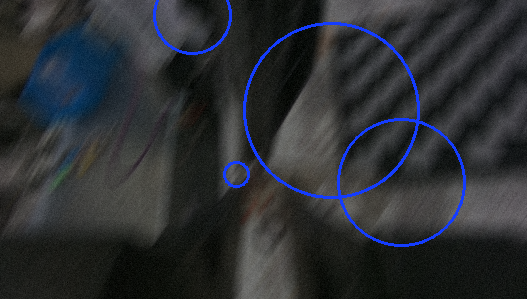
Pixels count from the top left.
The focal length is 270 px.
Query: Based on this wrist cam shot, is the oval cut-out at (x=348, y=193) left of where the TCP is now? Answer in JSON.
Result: {"result": false}
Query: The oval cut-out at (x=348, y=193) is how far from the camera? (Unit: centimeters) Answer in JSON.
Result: {"result_cm": 40.1}
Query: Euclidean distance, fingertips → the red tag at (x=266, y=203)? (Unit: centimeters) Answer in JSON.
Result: {"result_cm": 2.0}
